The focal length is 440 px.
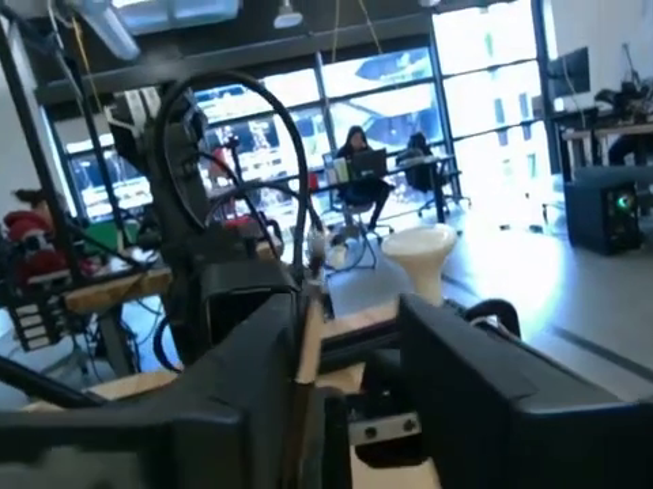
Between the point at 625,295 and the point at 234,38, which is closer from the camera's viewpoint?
the point at 625,295

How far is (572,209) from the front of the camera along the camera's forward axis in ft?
10.961

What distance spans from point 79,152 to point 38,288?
2826 millimetres

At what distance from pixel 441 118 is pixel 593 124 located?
1837 mm

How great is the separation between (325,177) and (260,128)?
0.872 metres

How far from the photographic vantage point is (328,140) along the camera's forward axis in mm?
4763

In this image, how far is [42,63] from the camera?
386.4 cm

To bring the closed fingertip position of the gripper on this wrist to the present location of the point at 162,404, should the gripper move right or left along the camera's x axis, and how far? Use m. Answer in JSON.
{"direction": "left", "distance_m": 0.028}

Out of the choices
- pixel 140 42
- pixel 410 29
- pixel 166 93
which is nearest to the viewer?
pixel 166 93

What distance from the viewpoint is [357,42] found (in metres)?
4.666

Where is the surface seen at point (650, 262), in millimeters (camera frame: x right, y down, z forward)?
(2047, 115, 2843)

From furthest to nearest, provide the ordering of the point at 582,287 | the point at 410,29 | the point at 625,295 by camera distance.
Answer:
the point at 410,29 → the point at 582,287 → the point at 625,295

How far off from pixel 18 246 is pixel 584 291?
2.910 metres

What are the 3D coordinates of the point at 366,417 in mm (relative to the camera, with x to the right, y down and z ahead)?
(19, 82, 211)

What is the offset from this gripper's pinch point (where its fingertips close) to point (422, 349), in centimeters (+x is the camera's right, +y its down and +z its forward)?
(1.3, 0.4, -1.9)

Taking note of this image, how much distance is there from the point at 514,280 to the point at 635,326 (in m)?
0.914

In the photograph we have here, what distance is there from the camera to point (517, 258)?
11.351 feet

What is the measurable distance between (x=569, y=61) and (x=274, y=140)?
273.4 centimetres

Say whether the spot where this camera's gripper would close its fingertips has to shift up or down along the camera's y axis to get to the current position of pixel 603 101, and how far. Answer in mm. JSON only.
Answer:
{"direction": "up", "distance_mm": 1116}

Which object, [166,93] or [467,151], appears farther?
[467,151]

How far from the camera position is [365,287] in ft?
11.904

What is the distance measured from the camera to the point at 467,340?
8.0 centimetres

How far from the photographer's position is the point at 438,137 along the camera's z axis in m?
5.030

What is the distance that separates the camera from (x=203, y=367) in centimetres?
6.8

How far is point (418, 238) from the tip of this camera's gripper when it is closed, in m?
0.458

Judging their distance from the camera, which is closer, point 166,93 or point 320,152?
point 166,93

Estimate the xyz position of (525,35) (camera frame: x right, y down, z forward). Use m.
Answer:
(2.212, -2.322, 4.938)
